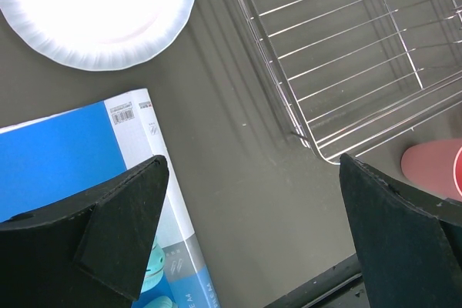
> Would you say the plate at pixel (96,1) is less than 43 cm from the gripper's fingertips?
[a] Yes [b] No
[a] Yes
